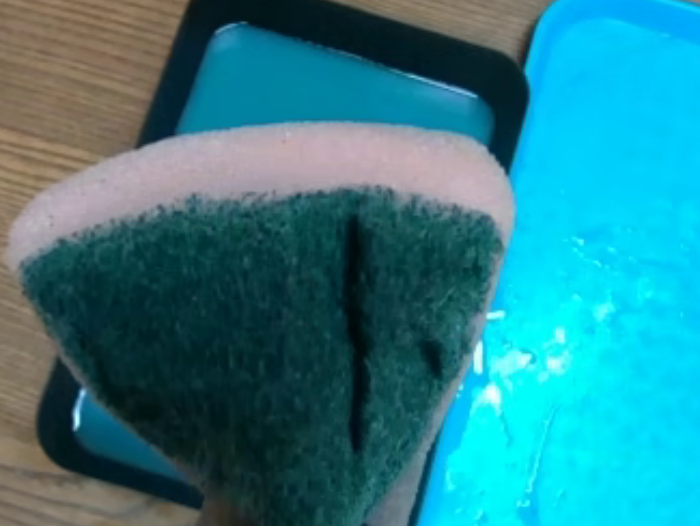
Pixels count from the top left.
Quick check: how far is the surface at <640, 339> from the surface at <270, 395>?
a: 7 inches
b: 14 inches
b
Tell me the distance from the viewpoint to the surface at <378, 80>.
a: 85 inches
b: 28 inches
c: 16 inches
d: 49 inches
c
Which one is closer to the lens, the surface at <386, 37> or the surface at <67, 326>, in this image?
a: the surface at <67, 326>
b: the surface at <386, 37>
a
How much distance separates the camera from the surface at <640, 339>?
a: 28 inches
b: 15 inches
b
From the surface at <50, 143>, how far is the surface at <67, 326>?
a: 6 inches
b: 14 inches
b
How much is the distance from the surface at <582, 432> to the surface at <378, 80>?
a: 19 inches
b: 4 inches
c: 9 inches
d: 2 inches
c
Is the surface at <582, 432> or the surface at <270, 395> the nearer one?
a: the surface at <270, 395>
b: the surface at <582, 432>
a
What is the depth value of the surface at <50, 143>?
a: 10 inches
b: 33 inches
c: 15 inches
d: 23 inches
c
